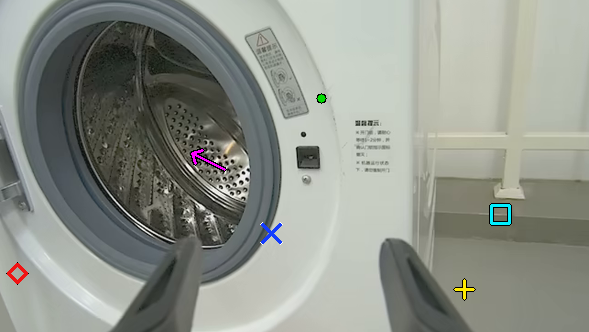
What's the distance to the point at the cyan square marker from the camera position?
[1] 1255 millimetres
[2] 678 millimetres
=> [1] 1255 millimetres
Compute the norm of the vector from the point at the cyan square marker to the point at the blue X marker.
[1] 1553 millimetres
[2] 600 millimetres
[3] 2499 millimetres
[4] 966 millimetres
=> [4] 966 millimetres
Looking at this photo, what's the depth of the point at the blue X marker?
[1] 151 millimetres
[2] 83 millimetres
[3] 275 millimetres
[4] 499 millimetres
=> [4] 499 millimetres
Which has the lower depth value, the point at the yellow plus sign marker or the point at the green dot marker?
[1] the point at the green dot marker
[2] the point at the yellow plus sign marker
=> [1] the point at the green dot marker
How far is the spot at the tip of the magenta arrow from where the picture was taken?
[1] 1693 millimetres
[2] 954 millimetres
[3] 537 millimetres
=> [2] 954 millimetres
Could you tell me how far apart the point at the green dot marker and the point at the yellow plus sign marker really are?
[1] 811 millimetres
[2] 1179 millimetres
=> [1] 811 millimetres
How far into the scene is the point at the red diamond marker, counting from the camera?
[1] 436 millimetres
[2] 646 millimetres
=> [2] 646 millimetres
